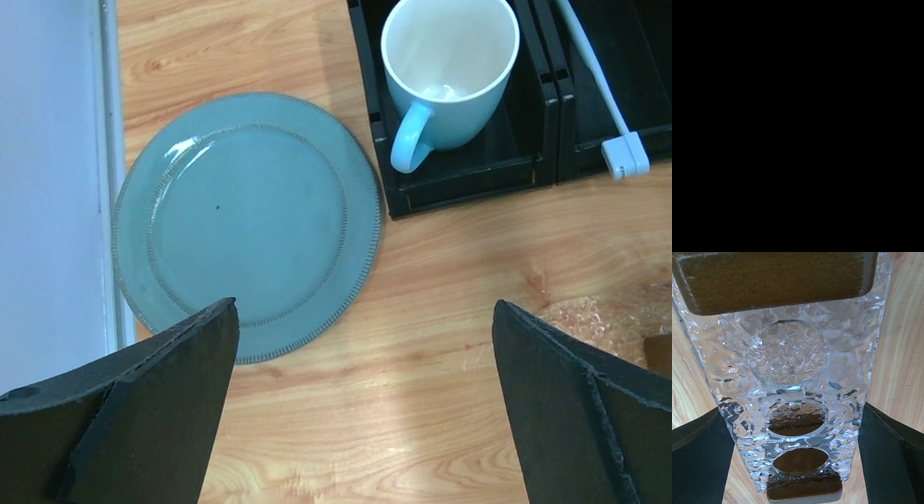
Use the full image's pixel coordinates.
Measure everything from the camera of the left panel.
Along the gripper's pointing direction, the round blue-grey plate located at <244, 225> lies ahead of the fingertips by 172mm.
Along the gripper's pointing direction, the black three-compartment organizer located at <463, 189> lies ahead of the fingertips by 163mm.
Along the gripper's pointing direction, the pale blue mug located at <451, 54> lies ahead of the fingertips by 242mm.
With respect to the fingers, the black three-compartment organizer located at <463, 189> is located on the right.
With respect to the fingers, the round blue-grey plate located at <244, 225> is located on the left.
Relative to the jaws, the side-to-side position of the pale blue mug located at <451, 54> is 61mm to the right.
